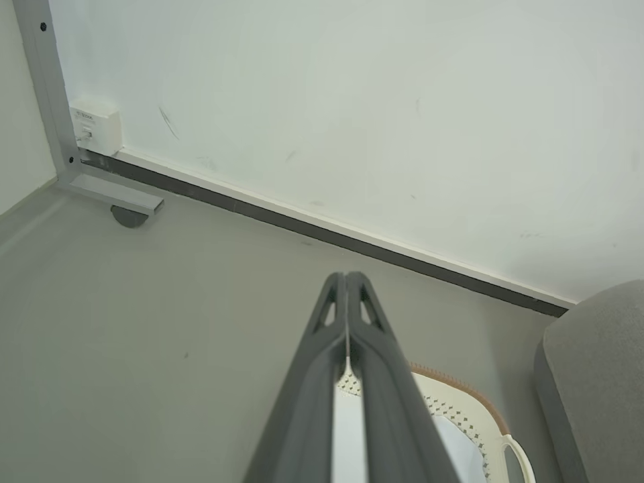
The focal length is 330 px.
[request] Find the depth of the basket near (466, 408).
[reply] 46.8 centimetres
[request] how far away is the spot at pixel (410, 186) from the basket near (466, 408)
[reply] 44.7 centimetres
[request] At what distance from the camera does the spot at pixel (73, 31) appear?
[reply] 63.4 centimetres
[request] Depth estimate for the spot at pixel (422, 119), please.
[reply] 62.3 centimetres
